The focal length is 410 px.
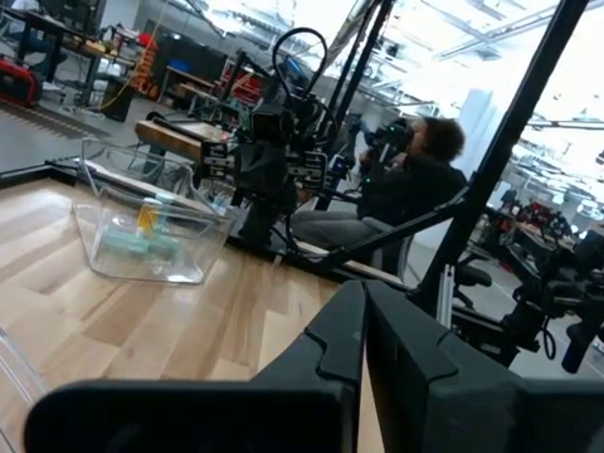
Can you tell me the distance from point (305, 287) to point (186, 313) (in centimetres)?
25.3

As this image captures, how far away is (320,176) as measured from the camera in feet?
2.053

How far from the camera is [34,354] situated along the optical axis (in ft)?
1.126

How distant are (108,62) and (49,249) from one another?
208.20 inches

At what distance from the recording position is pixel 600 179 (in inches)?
167.32

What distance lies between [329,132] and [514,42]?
15.787ft

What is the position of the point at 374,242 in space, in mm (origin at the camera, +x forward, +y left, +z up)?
(758, -137, -29)

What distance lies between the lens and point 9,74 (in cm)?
441.9

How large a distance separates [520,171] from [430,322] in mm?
5172

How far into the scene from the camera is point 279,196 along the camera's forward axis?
0.739 m

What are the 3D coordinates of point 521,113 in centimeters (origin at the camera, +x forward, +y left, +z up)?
(69.5, -39.1, 20.1)

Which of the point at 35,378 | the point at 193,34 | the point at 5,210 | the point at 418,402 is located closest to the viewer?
the point at 418,402

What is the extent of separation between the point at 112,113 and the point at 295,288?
517.0cm

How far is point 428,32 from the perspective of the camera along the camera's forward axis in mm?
4653

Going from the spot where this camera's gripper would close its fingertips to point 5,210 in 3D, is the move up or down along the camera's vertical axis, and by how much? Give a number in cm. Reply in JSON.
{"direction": "up", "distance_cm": 4.0}

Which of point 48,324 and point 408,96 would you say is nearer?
point 48,324

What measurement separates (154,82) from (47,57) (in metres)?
1.225

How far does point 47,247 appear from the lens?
1.660 ft

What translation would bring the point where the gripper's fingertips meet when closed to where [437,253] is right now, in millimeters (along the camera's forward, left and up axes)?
(679, -250, -33)

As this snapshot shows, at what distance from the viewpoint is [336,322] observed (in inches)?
3.06

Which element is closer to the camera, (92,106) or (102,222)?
(102,222)

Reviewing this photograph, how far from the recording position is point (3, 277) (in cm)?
42.1

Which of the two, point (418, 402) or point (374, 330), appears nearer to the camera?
point (418, 402)

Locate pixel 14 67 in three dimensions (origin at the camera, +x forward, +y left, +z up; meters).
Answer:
(4.429, 2.966, 1.650)

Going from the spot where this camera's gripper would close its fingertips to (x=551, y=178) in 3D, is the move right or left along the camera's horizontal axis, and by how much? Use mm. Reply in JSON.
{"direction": "right", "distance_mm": 2841}

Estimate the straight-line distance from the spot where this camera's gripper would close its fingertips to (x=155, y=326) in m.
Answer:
0.382

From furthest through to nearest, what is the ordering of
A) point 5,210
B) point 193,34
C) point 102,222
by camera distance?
point 193,34
point 102,222
point 5,210
